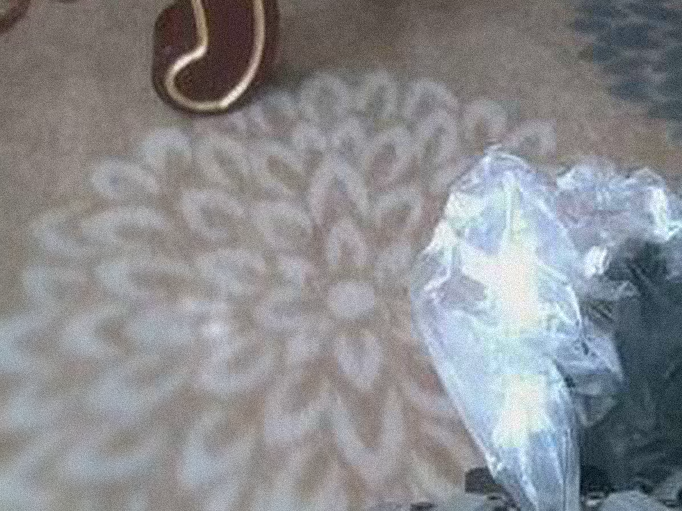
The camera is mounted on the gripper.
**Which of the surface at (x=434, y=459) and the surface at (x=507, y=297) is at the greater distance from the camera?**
The surface at (x=434, y=459) is more distant.

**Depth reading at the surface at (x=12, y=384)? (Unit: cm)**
The surface at (x=12, y=384) sits about 57.2 cm away.

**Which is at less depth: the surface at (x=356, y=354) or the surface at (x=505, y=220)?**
The surface at (x=505, y=220), I think.

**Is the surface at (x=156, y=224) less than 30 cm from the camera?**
no

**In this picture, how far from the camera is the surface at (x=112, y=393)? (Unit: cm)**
56.4 cm or so.

